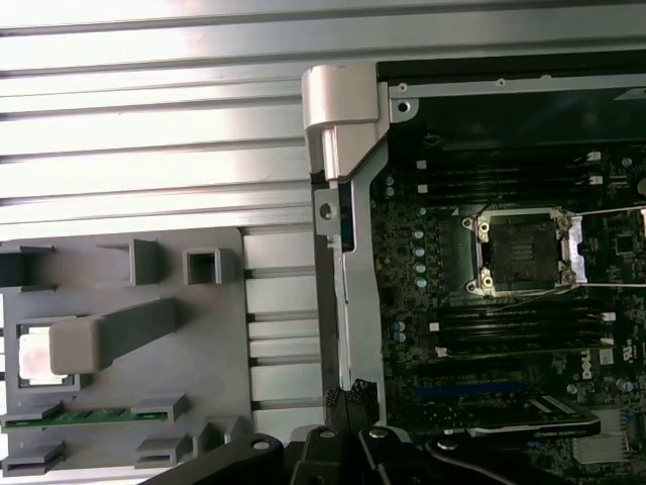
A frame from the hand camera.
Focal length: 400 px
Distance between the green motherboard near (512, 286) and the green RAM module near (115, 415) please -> Approximately 35.8 cm
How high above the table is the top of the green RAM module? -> Approximately 3.2 cm
